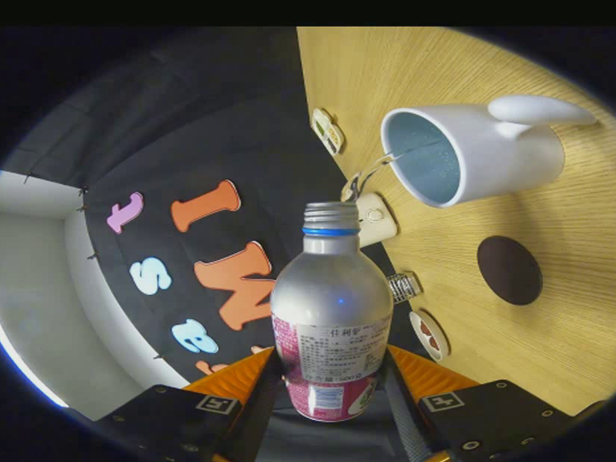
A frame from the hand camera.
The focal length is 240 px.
[request] A scanner reads this picture one horizontal line at a time, beginning with the bottom line. Which of the bottle @ 331,296 or the white cup does it reach first?
[reply] the bottle
[request] If you nudge a selection box from the bottle @ 331,296 to the white cup on this image using arrow keys, do you press right or left?
[reply] right
[request] Which would survive longer if the image were gradually cropped from the left: the white cup or the bottle @ 331,296?
[reply] the white cup
[request] With y measured downward from the top of the image, whose center has the lower y number, the bottle @ 331,296 or the white cup?
[reply] the white cup
